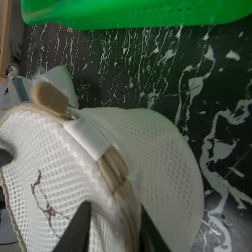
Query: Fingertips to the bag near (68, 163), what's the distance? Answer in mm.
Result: 41 mm
